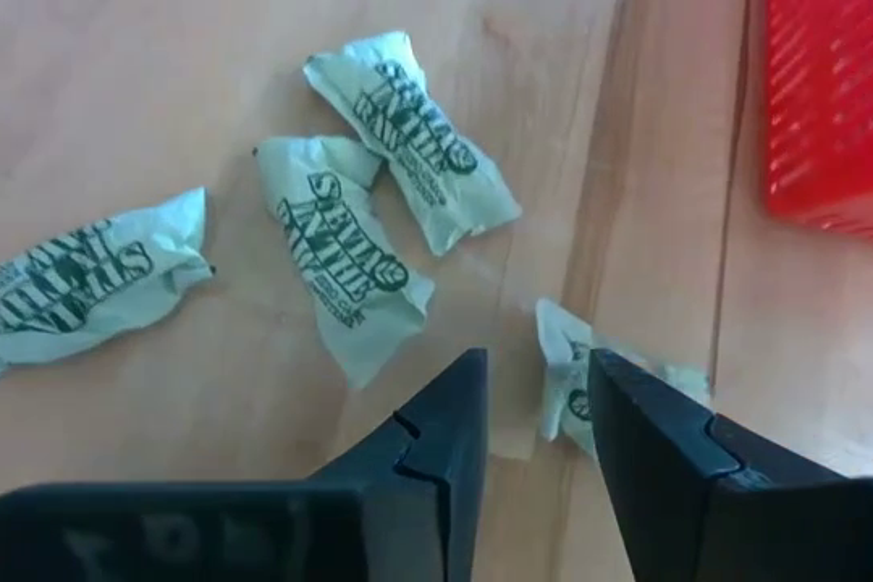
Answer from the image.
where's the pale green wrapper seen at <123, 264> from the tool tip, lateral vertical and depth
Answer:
left: 81 millimeters, up: 25 millimeters, back: 3 millimeters
